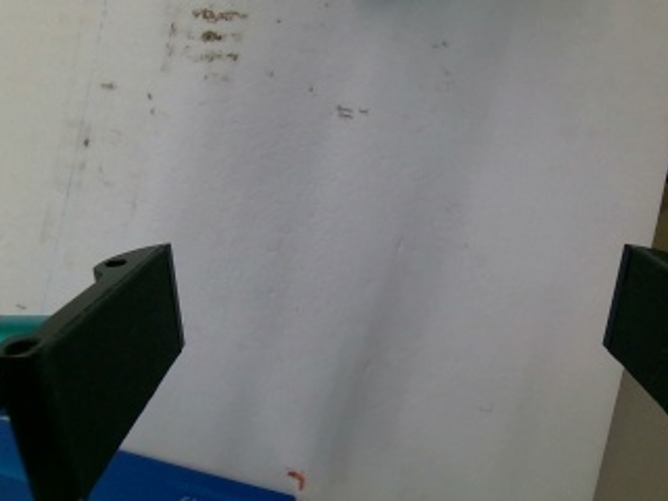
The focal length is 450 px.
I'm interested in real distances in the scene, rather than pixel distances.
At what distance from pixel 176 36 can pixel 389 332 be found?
18.9 centimetres

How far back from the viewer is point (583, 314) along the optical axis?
218 millimetres

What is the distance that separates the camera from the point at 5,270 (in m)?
0.247

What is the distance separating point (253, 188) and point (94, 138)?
0.293 feet

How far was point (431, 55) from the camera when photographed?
0.741ft

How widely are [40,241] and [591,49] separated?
0.300 metres

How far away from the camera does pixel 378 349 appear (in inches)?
8.93

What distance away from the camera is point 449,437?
0.223m

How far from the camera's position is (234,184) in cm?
23.5

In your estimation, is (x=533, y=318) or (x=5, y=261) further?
(x=5, y=261)

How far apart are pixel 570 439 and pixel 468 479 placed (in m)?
0.054

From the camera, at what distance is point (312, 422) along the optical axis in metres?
0.230

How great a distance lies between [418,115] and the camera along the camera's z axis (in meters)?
0.226

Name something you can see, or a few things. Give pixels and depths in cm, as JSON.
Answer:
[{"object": "white sheet", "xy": [380, 209], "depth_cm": 22.7}]

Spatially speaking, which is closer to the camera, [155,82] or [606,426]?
[606,426]

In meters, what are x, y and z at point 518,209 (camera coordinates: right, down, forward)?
(0.092, -0.020, 0.221)

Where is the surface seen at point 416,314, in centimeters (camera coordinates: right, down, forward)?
(4.1, 3.2, 22.5)
